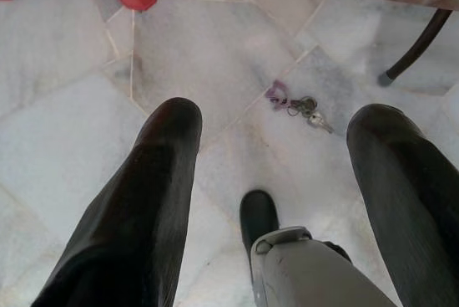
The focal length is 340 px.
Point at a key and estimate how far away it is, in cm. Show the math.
Position in the image: (316, 120)
Edges: (311, 115), (327, 131)
Span in pixels = sqrt((327 - 311)**2 + (131 - 115)**2) = 23 px
Actual span ~ 4.4 cm
Depth = focal length * actual span / span in pixels = 340 * 4.4 / 23 = 65.0 cm
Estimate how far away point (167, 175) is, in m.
0.067
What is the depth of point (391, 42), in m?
0.687
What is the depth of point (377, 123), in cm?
9.2
